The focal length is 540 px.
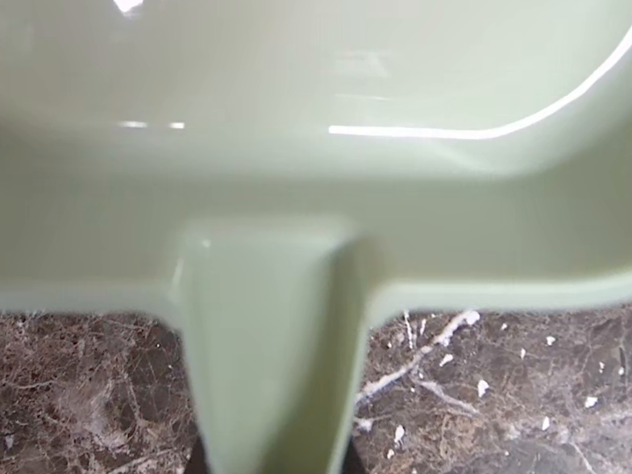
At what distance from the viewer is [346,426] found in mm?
74

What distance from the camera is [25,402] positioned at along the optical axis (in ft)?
1.330

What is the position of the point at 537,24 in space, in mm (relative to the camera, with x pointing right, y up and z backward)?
(28, 26, -69)

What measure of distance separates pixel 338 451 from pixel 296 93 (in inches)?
1.74

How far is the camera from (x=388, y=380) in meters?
0.348

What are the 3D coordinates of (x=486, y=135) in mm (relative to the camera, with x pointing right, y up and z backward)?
(23, 13, -76)

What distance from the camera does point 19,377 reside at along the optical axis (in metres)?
0.407

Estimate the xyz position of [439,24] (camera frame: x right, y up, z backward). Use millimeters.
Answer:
(16, 26, -68)

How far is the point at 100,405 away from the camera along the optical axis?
0.392 m

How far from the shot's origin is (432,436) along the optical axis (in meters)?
0.342

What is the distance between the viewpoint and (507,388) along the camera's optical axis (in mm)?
334

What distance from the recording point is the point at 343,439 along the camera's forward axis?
75mm

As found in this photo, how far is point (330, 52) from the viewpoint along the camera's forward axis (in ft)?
0.226
